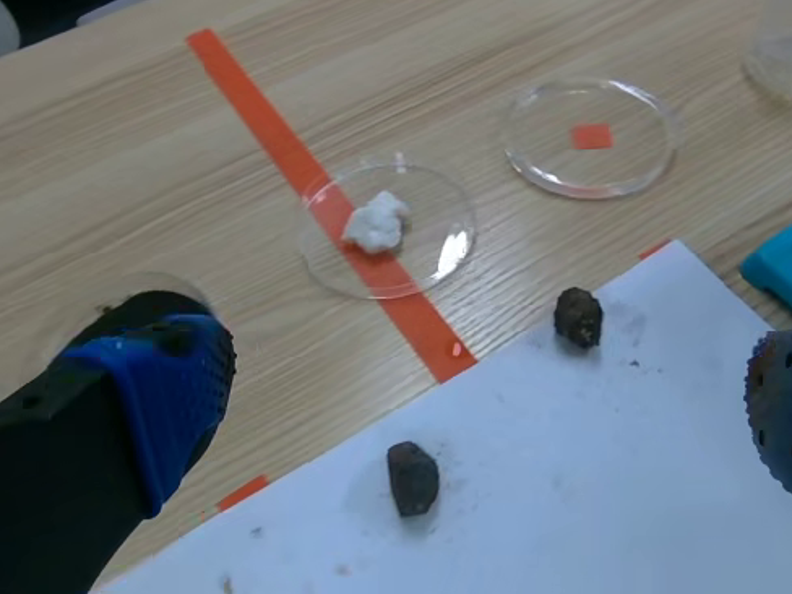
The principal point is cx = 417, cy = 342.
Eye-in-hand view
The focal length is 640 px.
Taking the camera as the origin, where is the dark stone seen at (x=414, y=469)? Express it as x, y, z in millimeters along x right, y down, z forward. [-1, 47, 237]
Give the 3D coordinates of the red square relative to the camera origin, in millimeters, with the axis convention x right, y down, z forward. [98, -116, 355]
